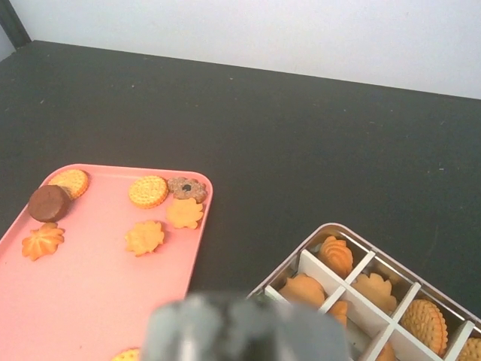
Operator: What's the minimum gripper opening that fits around the dark brown cookie at (49,202)? (Unit: millimeters) A rough figure will do. Number only.
Robot: 42
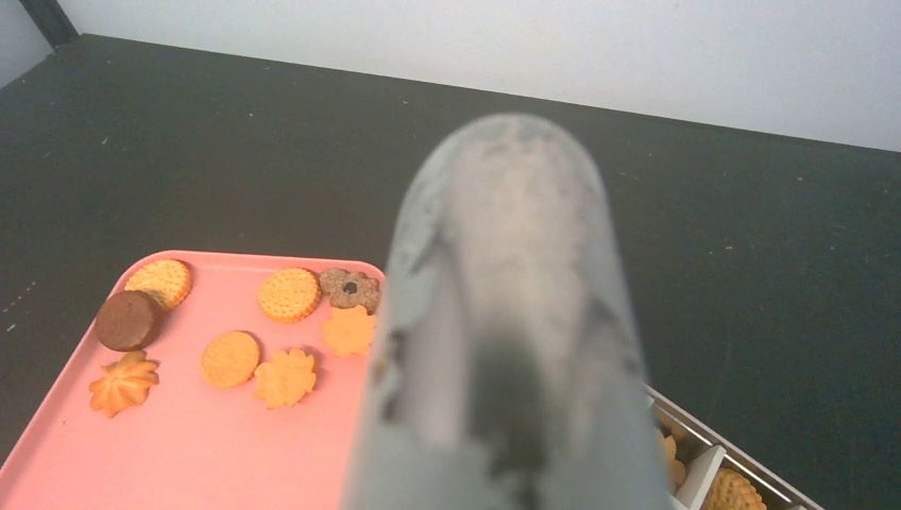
Operator: What's the minimum gripper opening that fits around the orange cookie at (230,358)? (Unit: millimeters) A rough figure will do. Number only.
Robot: 42
